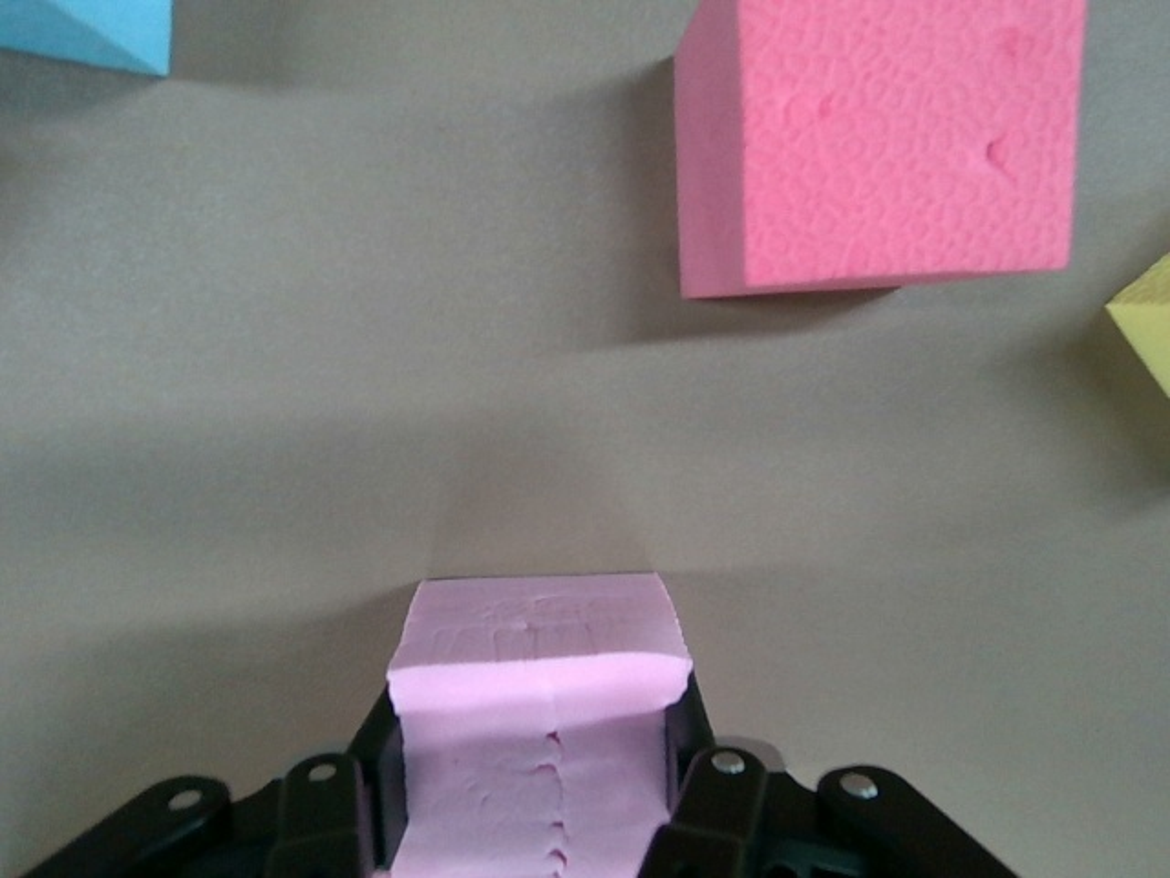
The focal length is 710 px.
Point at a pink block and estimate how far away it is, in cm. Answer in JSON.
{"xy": [871, 141], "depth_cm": 11.9}
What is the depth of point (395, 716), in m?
0.134
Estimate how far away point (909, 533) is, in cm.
19.6
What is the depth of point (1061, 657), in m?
0.207
